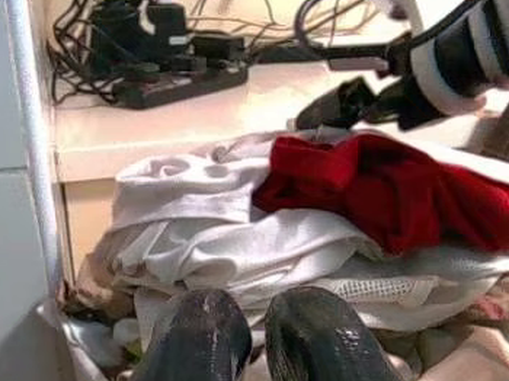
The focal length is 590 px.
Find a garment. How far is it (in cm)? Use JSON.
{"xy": [409, 199], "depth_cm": 34.3}
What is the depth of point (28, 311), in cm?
41.1
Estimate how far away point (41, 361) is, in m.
0.430
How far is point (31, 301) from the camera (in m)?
0.408
